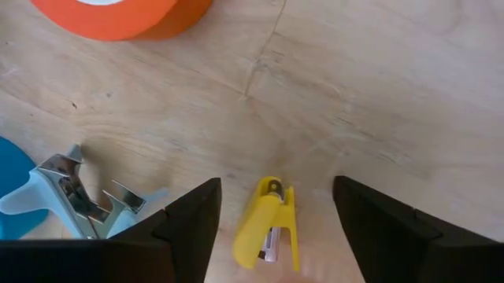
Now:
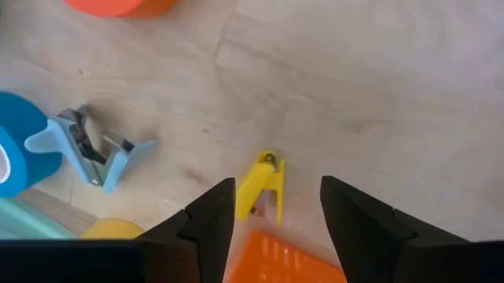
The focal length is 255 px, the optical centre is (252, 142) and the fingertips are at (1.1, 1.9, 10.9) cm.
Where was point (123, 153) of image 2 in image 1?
[129, 212]
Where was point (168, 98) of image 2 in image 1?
[185, 136]
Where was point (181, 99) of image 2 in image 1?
[202, 137]
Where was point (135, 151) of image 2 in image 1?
[145, 205]
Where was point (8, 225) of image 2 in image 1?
out of view
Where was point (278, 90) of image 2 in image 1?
[327, 127]
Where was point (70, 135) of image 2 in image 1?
[60, 189]
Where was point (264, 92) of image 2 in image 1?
[309, 129]
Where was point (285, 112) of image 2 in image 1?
[336, 153]
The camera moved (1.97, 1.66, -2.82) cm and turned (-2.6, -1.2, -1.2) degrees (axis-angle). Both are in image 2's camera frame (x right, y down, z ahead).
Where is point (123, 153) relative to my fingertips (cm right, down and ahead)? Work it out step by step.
Same point in image 1: (129, 212)
Lens distortion: small
With the camera's turn undone = (129, 212) rotated by (2.6, 1.2, 1.2) degrees = (136, 197)
Parallax in y = 197 - 153 = 44 px
Pixels from centre = 197 - 142 = 55 px
Depth = (focal length * move down - pixels from centre * move ahead) / parallax = (255 * 1.66 - 55 * (-2.82)) / 44 = (423.3 - (-155.1)) / 44 = 578.4 / 44 = 13.1 cm
Right of the camera = (x - centre x) * depth / focal length = (123 - 252) * 13.1 / 255 = -6.6 cm
Down from the camera = (y - centre y) * depth / focal length = (153 - 142) * 13.1 / 255 = 0.6 cm
Offset = (right, down, depth) - fingertips = (-6.6, 0.6, 13.1) - (1.1, 1.9, 10.9) = (-7.7, -1.3, 2.2) cm
Between the fingers? no
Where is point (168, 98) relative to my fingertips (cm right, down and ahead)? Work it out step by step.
Same point in image 1: (185, 136)
Lens distortion: small
With the camera's turn undone = (185, 136) rotated by (2.6, 1.2, 1.2) degrees = (191, 123)
Parallax in y = 123 - 98 = 25 px
Pixels from centre = 123 - 142 = -19 px
Depth = (focal length * move down - pixels from centre * move ahead) / parallax = (255 * 1.66 - (-19) * (-2.82)) / 25 = (423.3 - 53.58) / 25 = 369.72 / 25 = 14.8 cm
Right of the camera = (x - centre x) * depth / focal length = (168 - 252) * 14.8 / 255 = -4.9 cm
Down from the camera = (y - centre y) * depth / focal length = (98 - 142) * 14.8 / 255 = -2.6 cm
Offset = (right, down, depth) - fingertips = (-4.9, -2.6, 14.8) - (1.1, 1.9, 10.9) = (-6.0, -4.5, 3.9) cm
Between the fingers? no
